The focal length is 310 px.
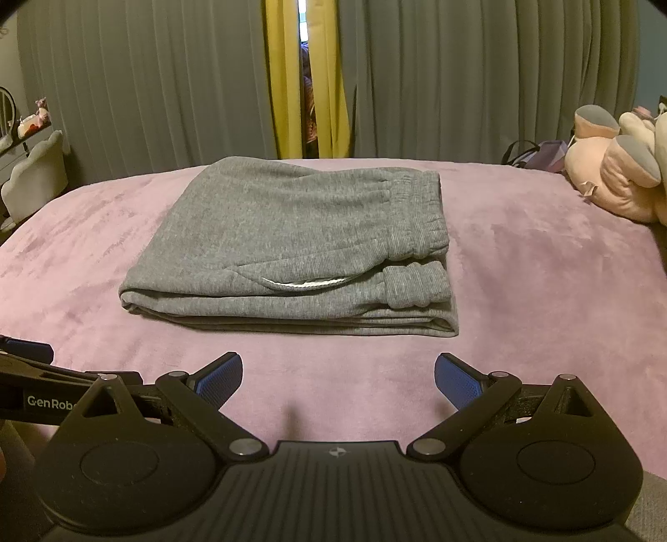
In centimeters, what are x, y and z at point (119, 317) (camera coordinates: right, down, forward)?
(-23.7, 3.6, 27.4)

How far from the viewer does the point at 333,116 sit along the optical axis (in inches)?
42.76

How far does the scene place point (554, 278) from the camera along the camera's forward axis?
0.29 m

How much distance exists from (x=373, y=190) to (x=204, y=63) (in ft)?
3.79

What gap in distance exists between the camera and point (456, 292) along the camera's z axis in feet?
0.95

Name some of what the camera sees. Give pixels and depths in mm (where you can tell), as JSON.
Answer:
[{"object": "bed", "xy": [542, 292], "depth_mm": 278}, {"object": "pink plush toy", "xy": [609, 175]}, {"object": "elastic waistband", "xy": [421, 217], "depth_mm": 256}, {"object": "grey sweatpants", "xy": [288, 250], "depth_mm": 265}]

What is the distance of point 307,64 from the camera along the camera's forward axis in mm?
954

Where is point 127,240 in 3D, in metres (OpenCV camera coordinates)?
(-0.308, -0.063, 0.374)

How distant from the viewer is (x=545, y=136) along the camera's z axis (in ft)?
3.30

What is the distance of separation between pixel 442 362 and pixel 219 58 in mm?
1326

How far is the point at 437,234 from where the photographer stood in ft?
0.78

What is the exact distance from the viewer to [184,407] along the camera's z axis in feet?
0.23

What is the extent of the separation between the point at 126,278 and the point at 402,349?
0.899ft

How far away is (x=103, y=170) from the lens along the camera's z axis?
1.24 metres

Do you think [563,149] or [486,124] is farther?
[486,124]

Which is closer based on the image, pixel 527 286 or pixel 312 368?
pixel 312 368

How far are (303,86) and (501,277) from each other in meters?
1.07

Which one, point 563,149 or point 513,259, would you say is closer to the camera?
point 513,259
